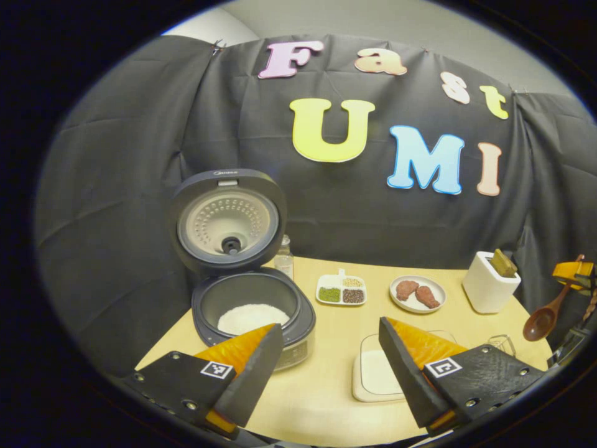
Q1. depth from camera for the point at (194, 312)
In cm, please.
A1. 31.0

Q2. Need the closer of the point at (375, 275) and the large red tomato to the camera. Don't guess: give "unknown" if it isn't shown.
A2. unknown

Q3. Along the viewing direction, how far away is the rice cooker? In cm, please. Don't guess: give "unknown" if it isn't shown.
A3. 41.2

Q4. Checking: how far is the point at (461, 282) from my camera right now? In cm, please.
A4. 57.7

